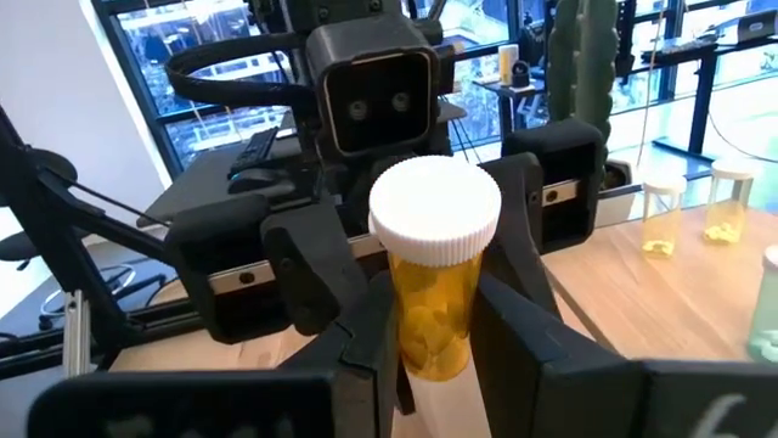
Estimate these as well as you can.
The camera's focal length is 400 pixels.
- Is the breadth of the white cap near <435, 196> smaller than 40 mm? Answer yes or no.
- Yes
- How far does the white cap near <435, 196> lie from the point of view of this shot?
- 79 mm
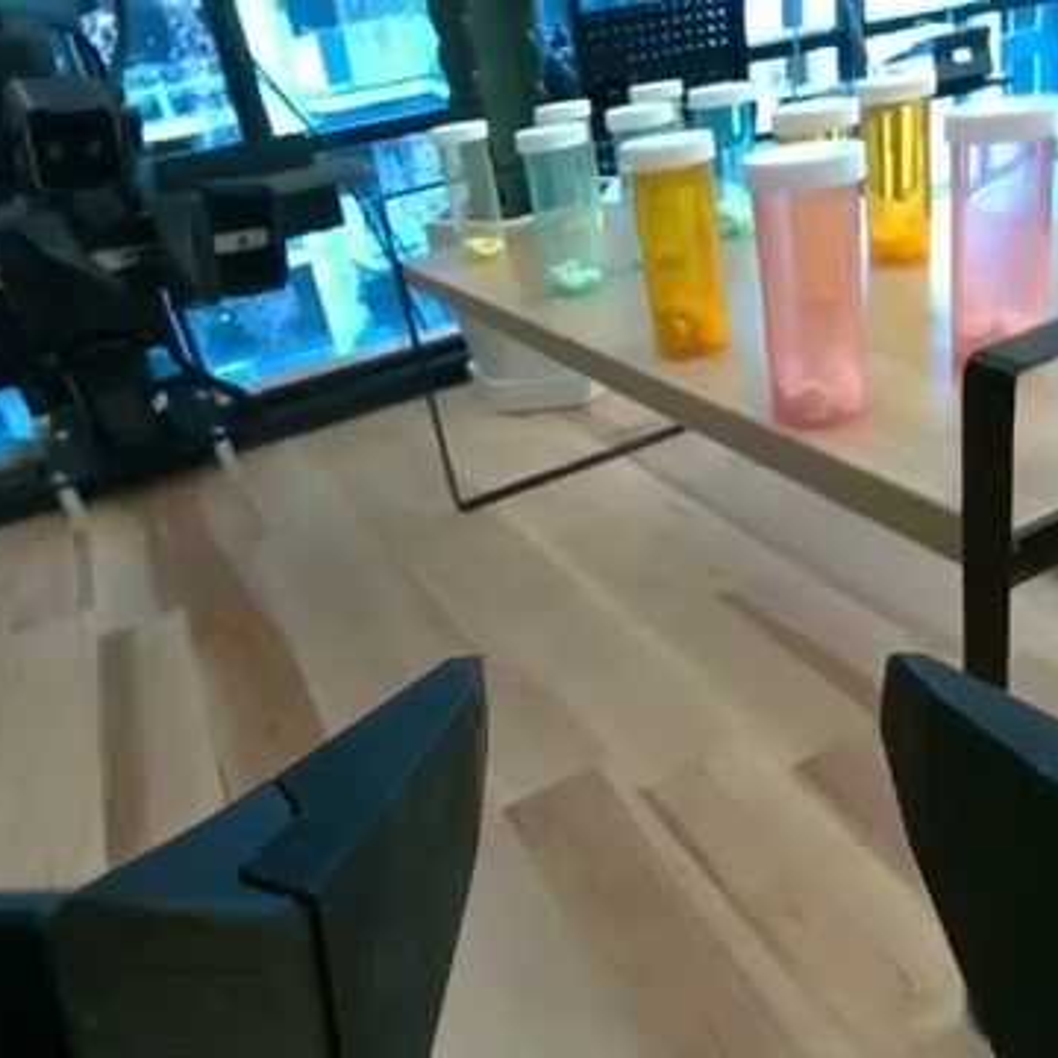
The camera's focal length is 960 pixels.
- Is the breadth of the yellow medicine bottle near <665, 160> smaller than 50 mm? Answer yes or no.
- Yes
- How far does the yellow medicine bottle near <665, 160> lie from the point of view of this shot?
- 258 mm
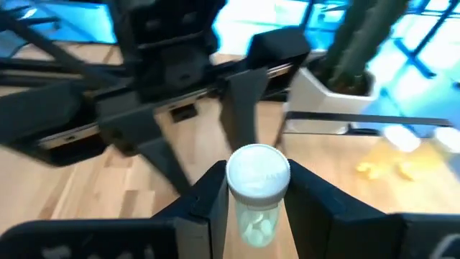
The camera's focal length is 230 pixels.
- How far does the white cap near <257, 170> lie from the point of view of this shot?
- 92 mm
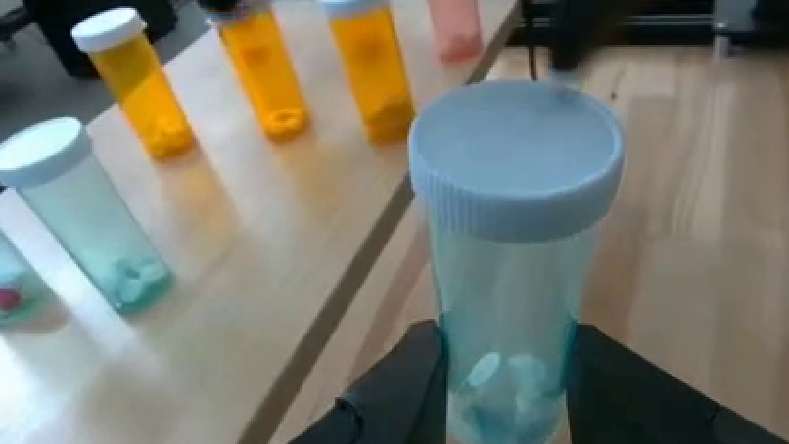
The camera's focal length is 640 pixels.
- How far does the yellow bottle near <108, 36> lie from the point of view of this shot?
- 250 mm
